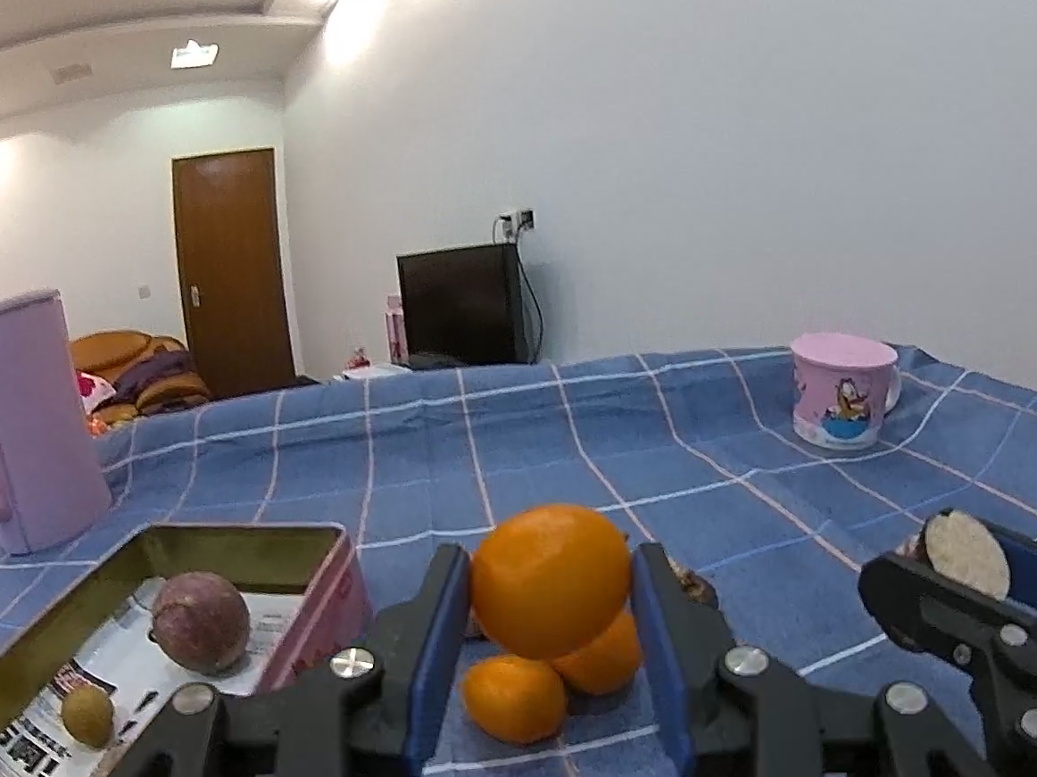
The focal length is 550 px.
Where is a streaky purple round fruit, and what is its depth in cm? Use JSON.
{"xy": [200, 614], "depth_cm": 19.1}
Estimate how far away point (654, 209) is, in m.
1.36
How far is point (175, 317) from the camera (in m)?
3.39
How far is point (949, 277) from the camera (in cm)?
82.8
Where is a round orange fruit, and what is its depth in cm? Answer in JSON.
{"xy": [552, 574], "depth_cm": 11.1}
